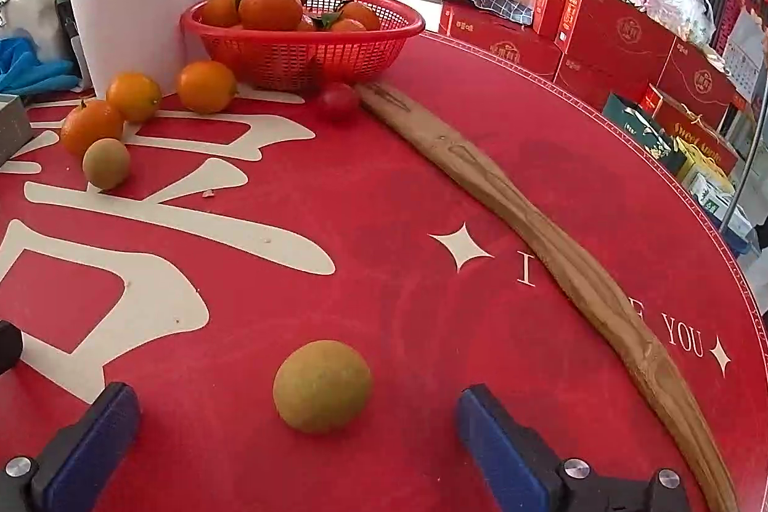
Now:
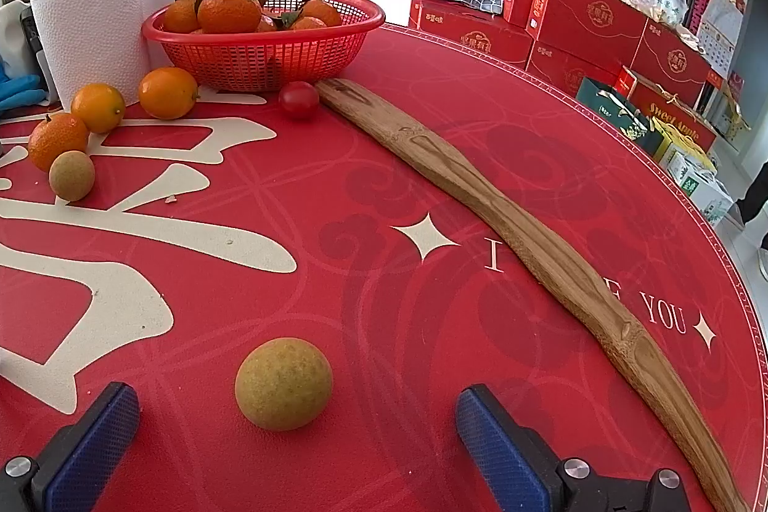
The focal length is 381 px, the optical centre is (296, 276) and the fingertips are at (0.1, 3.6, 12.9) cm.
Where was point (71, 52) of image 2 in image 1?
[107, 40]
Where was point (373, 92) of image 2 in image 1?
[411, 97]
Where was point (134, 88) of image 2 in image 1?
[171, 79]
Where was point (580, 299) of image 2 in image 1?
[606, 317]
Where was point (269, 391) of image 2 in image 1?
[310, 394]
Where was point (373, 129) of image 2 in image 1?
[411, 136]
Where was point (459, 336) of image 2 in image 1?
[491, 347]
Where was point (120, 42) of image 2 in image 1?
[157, 32]
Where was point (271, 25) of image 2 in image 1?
[311, 25]
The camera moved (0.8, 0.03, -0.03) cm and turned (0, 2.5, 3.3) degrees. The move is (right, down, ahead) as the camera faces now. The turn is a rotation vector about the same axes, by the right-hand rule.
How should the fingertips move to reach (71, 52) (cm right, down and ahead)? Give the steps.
Same point in image 1: (107, 40)
Lens distortion: too large to triangulate
Depth by eye: about 18.3 cm
Right of the camera: about -14.6 cm
Down from the camera: about -14.5 cm
Offset = (right, down, depth) - fingertips = (-14.6, -14.5, 18.3) - (0.1, 3.6, 12.9) = (-14.7, -18.1, 5.4) cm
Between the fingers? no
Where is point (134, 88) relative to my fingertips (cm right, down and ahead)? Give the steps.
Same point in image 1: (171, 79)
Lens distortion: too large to triangulate
Depth by eye: about 22.3 cm
Right of the camera: about -11.2 cm
Down from the camera: about -13.0 cm
Offset = (right, down, depth) - fingertips = (-11.2, -13.0, 22.3) - (0.1, 3.6, 12.9) = (-11.3, -16.6, 9.4) cm
Between the fingers? no
